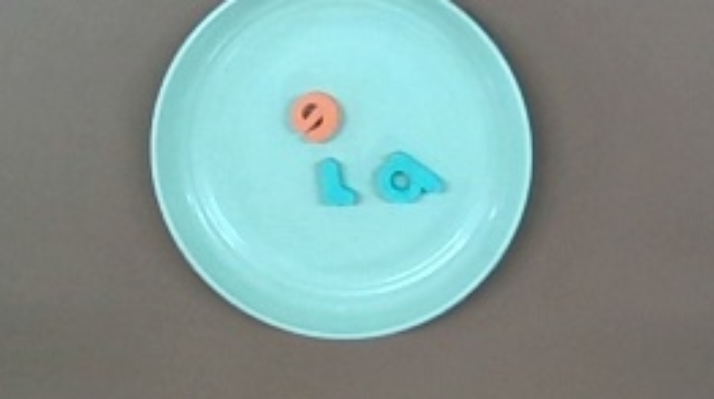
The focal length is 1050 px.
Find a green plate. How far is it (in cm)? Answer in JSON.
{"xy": [232, 226], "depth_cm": 57.0}
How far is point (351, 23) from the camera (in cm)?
55.0
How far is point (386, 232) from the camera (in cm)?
57.0
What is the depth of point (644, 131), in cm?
56.5
